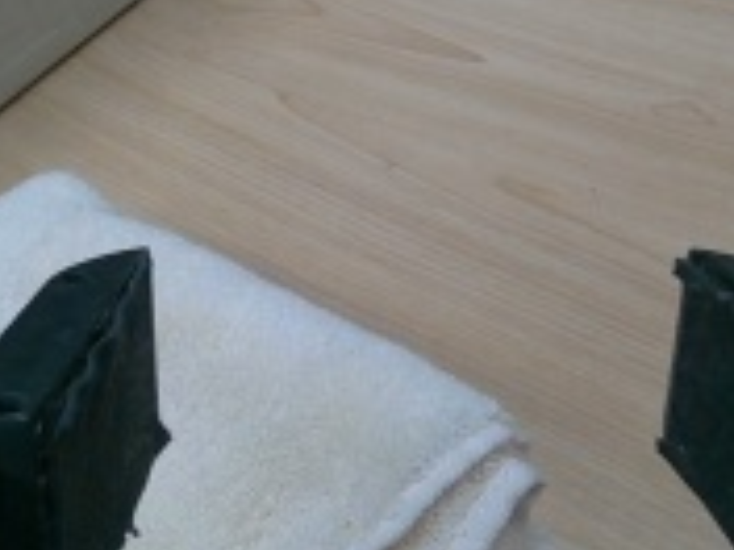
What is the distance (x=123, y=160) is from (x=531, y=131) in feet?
0.458

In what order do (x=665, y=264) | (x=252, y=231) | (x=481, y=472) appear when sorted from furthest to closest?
(x=252, y=231), (x=665, y=264), (x=481, y=472)

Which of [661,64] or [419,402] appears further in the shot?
[661,64]

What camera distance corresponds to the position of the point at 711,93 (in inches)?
12.05

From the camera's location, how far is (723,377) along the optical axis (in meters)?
0.089

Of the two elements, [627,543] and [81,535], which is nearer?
[81,535]

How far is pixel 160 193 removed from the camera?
29.8 centimetres

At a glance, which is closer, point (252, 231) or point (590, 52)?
point (252, 231)

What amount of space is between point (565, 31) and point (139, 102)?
0.159 m

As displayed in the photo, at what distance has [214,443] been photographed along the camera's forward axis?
178 mm

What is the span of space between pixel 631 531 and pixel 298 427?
0.087 metres

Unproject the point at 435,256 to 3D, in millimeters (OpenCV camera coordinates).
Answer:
(20, -6, 270)

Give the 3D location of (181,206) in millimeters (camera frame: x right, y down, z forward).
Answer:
(-60, -22, 293)

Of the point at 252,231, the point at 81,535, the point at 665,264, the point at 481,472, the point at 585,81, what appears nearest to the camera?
the point at 81,535

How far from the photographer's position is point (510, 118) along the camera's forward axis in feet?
1.007

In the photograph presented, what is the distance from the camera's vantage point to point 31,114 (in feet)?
1.088

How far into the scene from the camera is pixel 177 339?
0.190 metres

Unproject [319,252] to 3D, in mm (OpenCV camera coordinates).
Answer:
(-15, -7, 275)

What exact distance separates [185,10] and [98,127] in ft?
0.244

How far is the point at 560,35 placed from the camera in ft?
1.095

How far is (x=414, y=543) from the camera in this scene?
0.161 m

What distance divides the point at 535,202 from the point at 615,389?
0.070 metres
